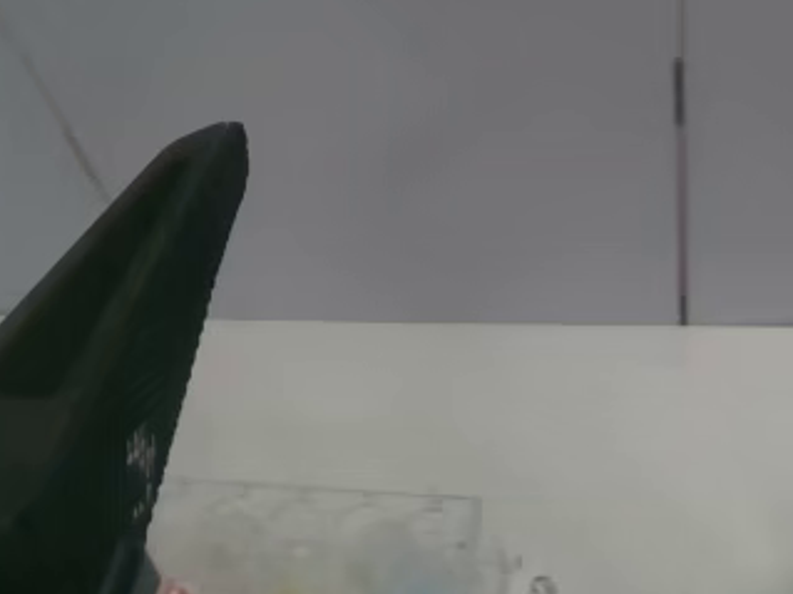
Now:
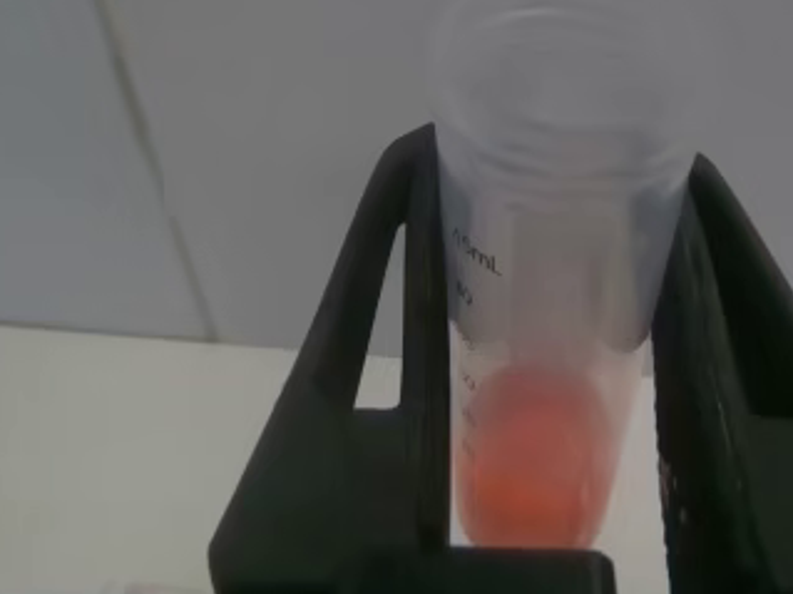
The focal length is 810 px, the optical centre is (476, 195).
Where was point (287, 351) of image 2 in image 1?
[226, 320]
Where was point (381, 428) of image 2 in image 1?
on the gripper
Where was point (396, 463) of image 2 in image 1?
on the gripper
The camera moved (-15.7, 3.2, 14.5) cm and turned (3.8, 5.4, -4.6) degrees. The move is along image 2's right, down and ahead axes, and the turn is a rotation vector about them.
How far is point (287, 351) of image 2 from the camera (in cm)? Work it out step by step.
Same point in image 1: (226, 320)
Lens distortion: small
With the camera's turn undone = (226, 320) rotated by (-3.8, -5.4, 4.6) degrees = (124, 356)
Shift in x = 124 − 287 = -163 px
Pixels from centre = 124 − 476 = -352 px
Depth = (focal length × move right − pixels from centre × move ahead) ÷ shift = (810 × (-15.7) − (-352) × 14.5) ÷ (-163) = (-12717 − (-5104)) ÷ (-163) = -7613 ÷ (-163) = 46.7 cm
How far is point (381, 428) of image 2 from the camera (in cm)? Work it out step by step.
Same point in image 1: it moves with the camera, so can't triangulate
Estimated depth ≈ 7.5 cm
